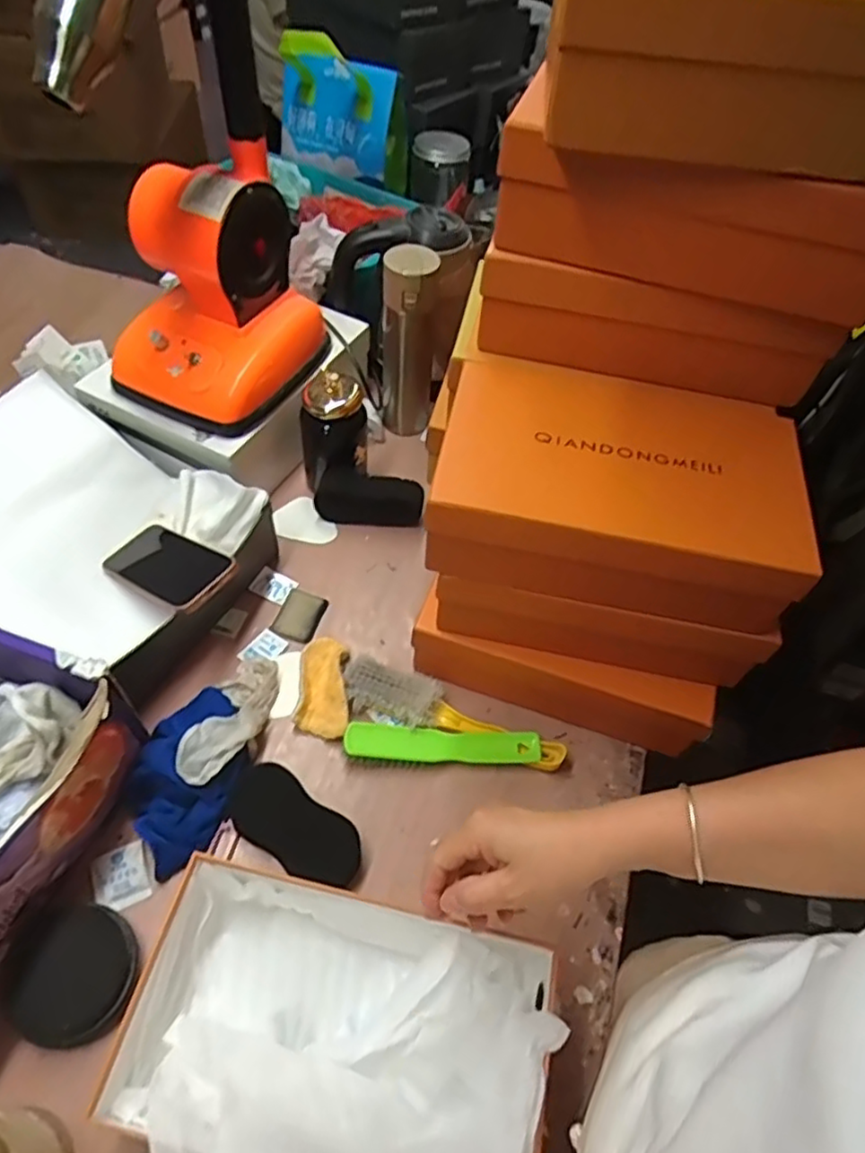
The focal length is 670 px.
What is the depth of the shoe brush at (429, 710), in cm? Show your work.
Edges: (349, 726), (566, 747)
Actual size across the line of sight ≈ 21.7 cm
Size in pixels = √((566 − 349)² + (747 − 726)²) = 218 px
Depth = focal length × actual size ÷ size in pixels = 670 × 21.7 ÷ 218 = 66.7 cm
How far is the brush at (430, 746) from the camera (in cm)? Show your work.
Edges: (342, 740), (542, 752)
Actual size across the line of sight ≈ 19.4 cm
Size in pixels = √((542 − 342)² + (752 − 740)²) = 200 px
Depth = focal length × actual size ÷ size in pixels = 670 × 19.4 ÷ 200 = 65.0 cm
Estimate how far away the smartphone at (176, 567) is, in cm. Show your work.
Edges: (102, 566), (234, 565)
Actual size across the line of sight ≈ 13.1 cm
Size in pixels = √((234 − 102)² + (566 − 565)²) = 132 px
Depth = focal length × actual size ÷ size in pixels = 670 × 13.1 ÷ 132 = 66.5 cm
